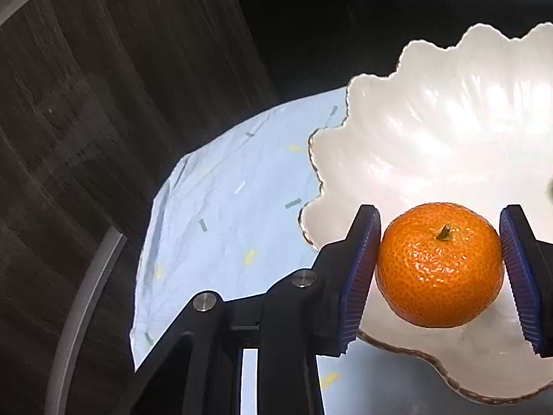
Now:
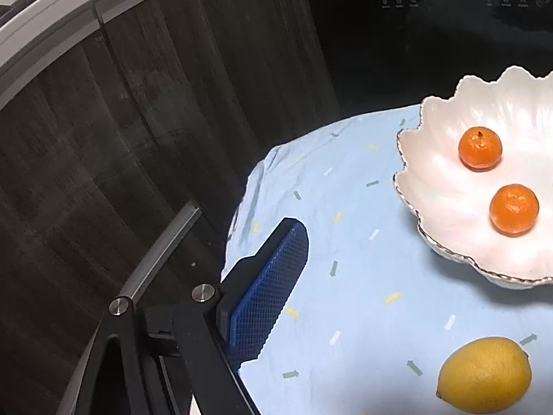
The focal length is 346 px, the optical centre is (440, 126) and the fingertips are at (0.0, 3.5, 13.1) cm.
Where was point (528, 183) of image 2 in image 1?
[509, 191]
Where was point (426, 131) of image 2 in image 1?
[357, 126]
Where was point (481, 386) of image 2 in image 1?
out of view
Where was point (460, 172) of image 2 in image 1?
[409, 181]
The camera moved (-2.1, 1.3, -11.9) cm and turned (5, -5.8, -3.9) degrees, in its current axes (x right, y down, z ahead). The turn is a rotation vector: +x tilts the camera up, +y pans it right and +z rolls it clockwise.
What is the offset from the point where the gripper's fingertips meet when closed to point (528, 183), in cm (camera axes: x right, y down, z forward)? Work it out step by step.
Match in image 1: (509, 191)
Lens distortion: small
With the camera's turn undone = (509, 191) rotated by (-5, 5.8, 3.9) degrees = (542, 231)
Shift in y = 231 − 183 = 48 px
Pixels from centre = 231 − 126 = 105 px
Depth = (focal length × move down − pixels from centre × move ahead) / shift = (346 × 1.3 − 105 × (-11.9)) / 48 = (449.8 − (-1249.5)) / 48 = 1699.3 / 48 = 35.4 cm
Right of the camera ≈ 9.3 cm
Down from the camera ≈ 6.1 cm
From the fingertips = (right, down, depth) − fingertips = (9.3, 6.1, 35.4) − (0.0, 3.5, 13.1) = (9.3, 2.6, 22.3) cm
Between the fingers? no
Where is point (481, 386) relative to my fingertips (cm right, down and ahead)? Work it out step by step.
Match in image 1: out of view, so can't triangulate
Estimated depth ≈ 16.7 cm
Right of the camera ≈ 2.5 cm
Down from the camera ≈ 16.0 cm
From the fingertips = (right, down, depth) − fingertips = (2.5, 16.0, 16.7) − (0.0, 3.5, 13.1) = (2.5, 12.5, 3.6) cm
Between the fingers? no
